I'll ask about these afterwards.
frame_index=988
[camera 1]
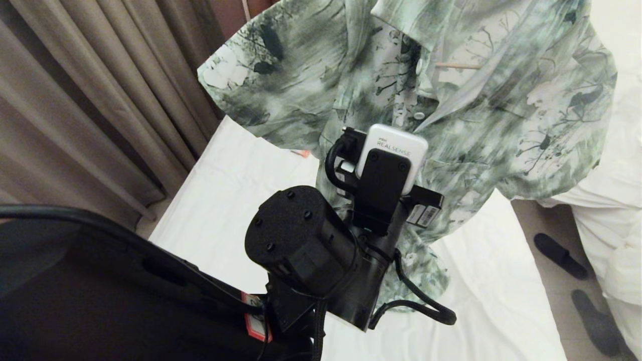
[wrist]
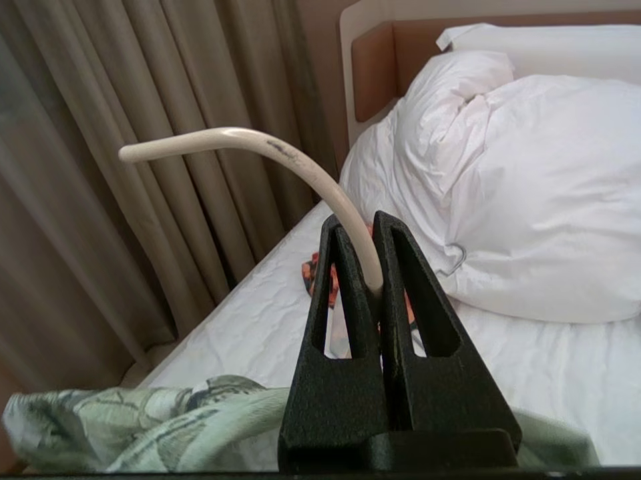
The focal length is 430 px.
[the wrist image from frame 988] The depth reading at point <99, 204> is 163.5 centimeters.
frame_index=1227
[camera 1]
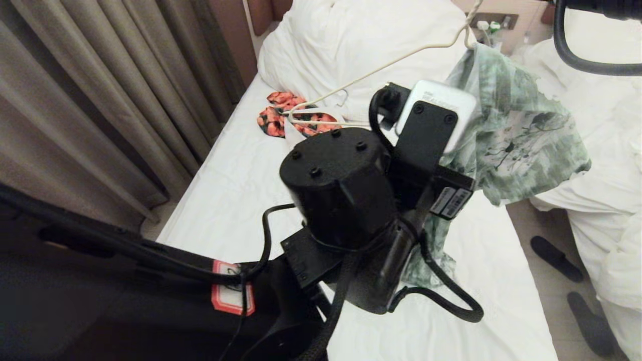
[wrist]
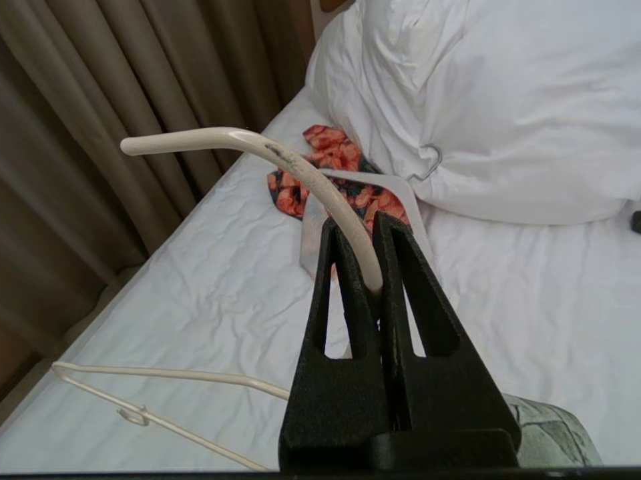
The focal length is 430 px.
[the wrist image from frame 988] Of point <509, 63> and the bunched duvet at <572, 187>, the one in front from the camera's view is the bunched duvet at <572, 187>.
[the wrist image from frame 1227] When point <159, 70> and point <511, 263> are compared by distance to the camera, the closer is point <511, 263>.
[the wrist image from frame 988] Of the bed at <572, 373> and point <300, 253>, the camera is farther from point <300, 253>.
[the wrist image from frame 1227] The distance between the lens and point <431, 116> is 91.0 centimeters.
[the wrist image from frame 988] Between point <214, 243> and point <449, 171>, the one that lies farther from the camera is point <214, 243>.
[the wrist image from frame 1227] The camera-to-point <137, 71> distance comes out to 155.5 centimeters.
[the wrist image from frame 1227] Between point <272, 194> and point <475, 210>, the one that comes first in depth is point <475, 210>.
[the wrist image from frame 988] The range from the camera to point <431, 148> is 101.6 centimeters.
